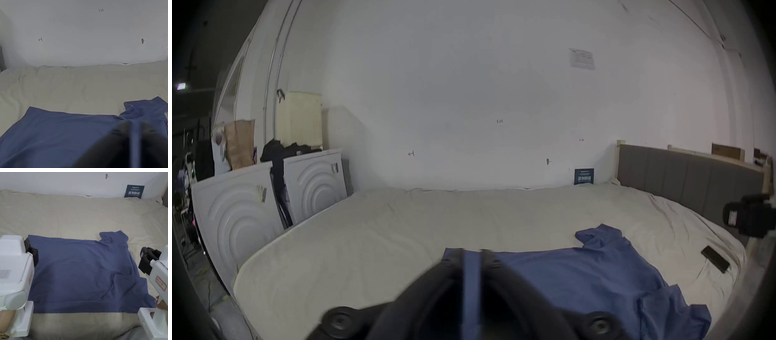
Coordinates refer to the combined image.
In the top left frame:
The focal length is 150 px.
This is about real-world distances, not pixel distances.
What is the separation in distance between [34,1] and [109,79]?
1.08 metres

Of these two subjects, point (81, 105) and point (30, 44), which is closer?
point (81, 105)

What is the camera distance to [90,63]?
1.32 meters

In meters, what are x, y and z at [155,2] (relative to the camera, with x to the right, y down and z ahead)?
(0.538, -0.657, 0.937)

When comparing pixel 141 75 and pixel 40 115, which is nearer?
pixel 40 115

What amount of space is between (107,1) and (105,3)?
22mm

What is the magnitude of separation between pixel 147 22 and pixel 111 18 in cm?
30.0

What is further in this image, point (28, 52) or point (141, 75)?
point (28, 52)

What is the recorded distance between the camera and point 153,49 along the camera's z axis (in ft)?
3.60

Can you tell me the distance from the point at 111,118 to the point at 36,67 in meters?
1.04

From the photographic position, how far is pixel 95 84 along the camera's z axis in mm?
858

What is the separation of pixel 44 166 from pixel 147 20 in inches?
45.82

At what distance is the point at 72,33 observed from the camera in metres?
1.27

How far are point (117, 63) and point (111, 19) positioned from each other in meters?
0.38

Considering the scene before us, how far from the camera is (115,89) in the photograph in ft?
2.47

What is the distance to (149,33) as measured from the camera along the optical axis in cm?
105.7

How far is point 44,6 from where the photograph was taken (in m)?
1.26

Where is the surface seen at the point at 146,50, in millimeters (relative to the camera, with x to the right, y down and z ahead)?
(515, -280, 1121)

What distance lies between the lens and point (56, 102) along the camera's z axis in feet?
2.41

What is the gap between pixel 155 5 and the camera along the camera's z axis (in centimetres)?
94.9

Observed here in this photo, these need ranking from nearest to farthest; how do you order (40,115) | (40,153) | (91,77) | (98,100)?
(40,153) < (40,115) < (98,100) < (91,77)

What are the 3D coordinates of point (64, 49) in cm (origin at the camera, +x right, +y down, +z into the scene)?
(-19.6, -31.4, 135.8)

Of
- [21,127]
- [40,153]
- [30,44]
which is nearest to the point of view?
[40,153]
